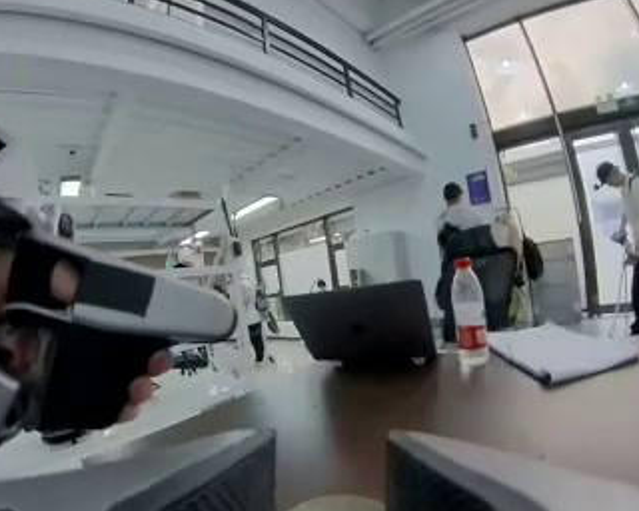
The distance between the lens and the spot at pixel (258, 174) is 4057 mm.
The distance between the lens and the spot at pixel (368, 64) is 4133 mm.
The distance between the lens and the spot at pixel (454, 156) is 3854 mm.
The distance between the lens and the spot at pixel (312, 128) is 2645 mm.
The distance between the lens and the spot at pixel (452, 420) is 365 mm.
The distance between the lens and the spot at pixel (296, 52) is 3013 mm.
